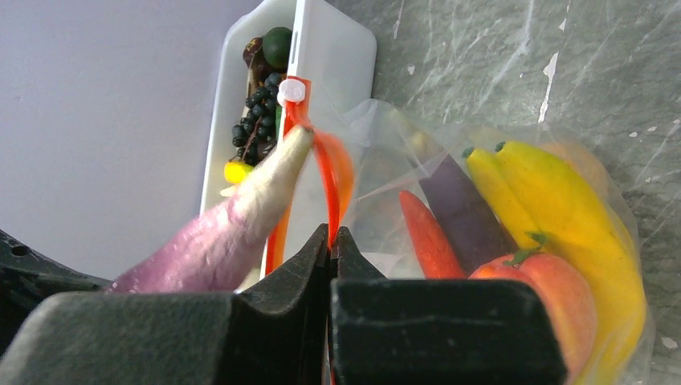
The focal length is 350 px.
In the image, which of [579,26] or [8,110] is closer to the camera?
[579,26]

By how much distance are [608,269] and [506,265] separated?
0.171 ft

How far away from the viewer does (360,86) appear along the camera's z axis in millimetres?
482

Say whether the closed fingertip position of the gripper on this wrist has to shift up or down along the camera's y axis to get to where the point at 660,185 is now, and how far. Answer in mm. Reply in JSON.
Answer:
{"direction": "up", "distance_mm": 22}

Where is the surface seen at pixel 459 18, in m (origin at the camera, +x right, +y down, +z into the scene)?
(0.129, -0.197, 0.396)

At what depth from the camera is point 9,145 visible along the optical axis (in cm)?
50.4

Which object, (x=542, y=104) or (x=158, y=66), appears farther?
(x=158, y=66)

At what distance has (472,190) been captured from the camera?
0.243 m

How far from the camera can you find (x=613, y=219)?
0.203 m

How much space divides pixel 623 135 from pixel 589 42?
86 millimetres

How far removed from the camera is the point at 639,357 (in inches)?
9.37

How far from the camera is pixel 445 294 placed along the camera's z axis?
0.113 ft

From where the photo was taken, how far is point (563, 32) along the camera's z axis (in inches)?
11.97

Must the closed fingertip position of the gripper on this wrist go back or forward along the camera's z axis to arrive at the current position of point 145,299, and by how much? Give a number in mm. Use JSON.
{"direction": "back", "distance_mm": 114}

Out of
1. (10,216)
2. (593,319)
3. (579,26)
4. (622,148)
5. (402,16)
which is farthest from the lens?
(10,216)

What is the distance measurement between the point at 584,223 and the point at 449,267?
0.086 m

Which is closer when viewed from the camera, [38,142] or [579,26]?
[579,26]

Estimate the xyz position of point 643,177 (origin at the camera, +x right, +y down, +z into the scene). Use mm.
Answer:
(215, -10, 249)

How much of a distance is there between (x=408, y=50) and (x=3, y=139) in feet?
1.934

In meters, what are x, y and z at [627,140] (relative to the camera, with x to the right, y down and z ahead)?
(0.211, -0.038, 0.259)

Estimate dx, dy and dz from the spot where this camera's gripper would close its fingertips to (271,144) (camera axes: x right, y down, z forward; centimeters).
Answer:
(-10.4, -8.6, 36.2)

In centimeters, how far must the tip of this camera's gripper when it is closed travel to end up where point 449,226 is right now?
12.8

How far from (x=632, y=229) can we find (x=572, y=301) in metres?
0.110

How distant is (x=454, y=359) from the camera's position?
0.100ft

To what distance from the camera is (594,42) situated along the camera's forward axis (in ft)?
0.931

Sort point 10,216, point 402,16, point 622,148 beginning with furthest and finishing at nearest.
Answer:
point 10,216, point 402,16, point 622,148

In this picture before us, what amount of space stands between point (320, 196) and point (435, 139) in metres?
0.155
